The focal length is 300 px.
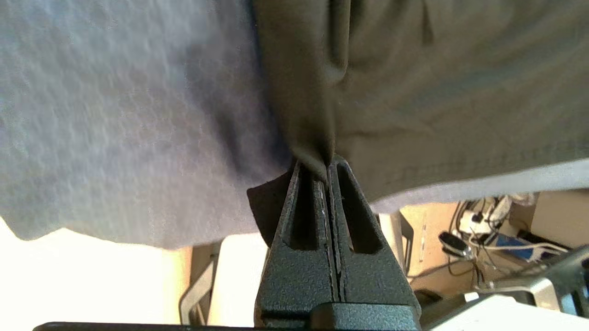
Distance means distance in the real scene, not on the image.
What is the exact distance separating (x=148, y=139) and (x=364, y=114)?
0.105 m

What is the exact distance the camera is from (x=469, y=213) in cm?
112.2

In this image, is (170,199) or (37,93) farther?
(170,199)

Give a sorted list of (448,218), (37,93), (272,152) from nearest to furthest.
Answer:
(37,93), (272,152), (448,218)

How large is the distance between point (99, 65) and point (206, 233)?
111 millimetres

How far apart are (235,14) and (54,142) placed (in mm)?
86

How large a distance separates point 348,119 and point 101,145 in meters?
0.114

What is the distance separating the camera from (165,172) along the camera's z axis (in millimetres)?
140

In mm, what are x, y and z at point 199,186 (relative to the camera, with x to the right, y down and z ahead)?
(-49, 8, 152)

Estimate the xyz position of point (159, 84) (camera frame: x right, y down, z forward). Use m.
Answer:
(-0.053, -0.034, 0.117)

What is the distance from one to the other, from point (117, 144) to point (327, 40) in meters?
0.098

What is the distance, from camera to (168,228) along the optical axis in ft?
0.561

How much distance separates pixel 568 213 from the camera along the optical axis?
3.690 ft

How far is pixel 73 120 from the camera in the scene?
11.4cm

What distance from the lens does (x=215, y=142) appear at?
0.140 m

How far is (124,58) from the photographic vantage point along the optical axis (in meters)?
0.108

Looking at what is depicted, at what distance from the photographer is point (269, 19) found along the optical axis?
11.1 centimetres

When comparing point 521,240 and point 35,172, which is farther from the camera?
point 521,240

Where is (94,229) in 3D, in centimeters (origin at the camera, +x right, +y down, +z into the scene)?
(-10.1, 3.0, 15.0)

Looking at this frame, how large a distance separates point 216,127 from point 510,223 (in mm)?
1527

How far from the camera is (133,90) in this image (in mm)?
115

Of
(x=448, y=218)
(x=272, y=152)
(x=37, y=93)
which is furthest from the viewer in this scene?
(x=448, y=218)

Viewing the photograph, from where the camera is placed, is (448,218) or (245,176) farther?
(448,218)
